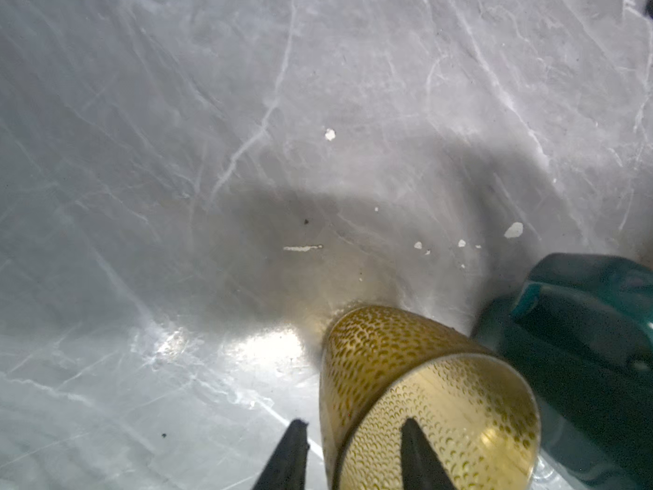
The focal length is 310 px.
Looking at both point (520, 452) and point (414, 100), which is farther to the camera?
point (414, 100)

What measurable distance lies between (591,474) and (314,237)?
137 millimetres

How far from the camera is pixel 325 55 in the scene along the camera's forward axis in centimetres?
14.6

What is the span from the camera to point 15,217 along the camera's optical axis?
5.24 inches

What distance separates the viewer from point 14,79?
5.03 inches

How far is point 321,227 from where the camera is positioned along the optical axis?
0.15 metres

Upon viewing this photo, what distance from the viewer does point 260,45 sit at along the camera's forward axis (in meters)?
0.14

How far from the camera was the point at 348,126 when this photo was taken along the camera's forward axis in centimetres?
15.1

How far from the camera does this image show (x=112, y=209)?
0.454ft

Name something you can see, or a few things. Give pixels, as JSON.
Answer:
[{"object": "olive-brown glass", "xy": [376, 345]}]

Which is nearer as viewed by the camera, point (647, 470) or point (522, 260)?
point (647, 470)

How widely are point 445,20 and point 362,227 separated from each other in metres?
0.10

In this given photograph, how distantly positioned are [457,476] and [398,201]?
0.377ft

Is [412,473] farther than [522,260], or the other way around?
[522,260]

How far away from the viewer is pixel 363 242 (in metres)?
0.16

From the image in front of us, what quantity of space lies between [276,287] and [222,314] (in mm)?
27

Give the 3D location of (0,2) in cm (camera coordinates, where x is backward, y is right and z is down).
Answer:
(-12.4, -11.3, -7.9)

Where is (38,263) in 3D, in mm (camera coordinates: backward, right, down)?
(-136, -114, 7)
